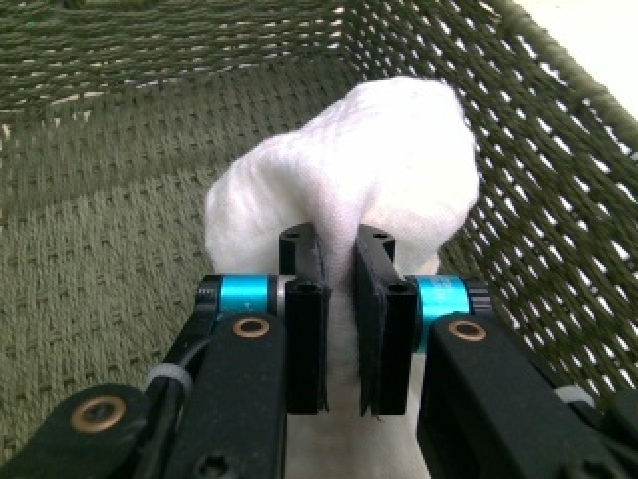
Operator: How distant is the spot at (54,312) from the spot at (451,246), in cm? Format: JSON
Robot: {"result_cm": 21}
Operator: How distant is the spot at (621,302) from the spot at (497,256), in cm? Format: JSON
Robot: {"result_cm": 6}
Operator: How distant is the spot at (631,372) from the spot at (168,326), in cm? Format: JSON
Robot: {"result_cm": 20}
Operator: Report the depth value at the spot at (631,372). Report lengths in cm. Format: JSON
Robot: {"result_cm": 17}
